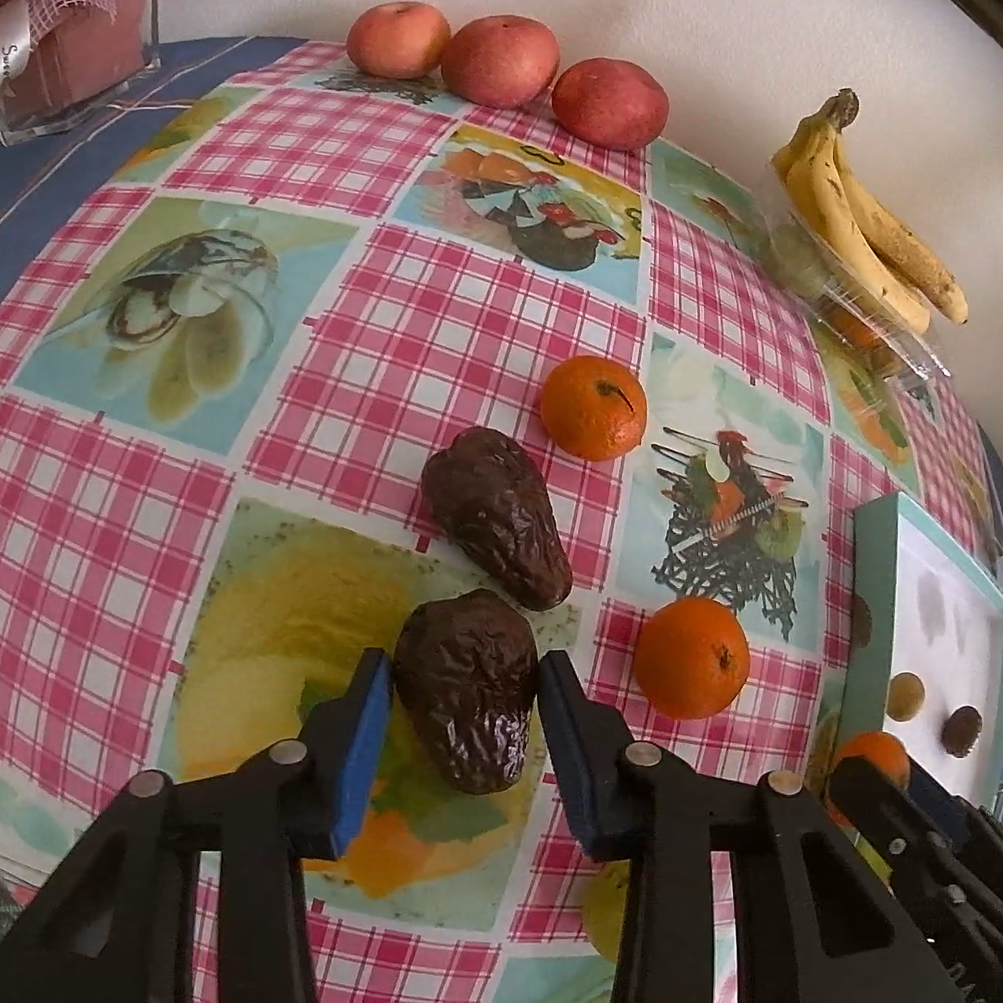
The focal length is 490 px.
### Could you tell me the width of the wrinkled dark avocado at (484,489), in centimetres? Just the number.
2.8

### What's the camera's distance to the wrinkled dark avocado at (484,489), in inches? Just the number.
4.8

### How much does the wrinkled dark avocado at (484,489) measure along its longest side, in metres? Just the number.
0.054

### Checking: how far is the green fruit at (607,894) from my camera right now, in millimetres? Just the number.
109

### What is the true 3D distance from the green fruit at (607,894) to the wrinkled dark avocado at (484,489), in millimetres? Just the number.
125

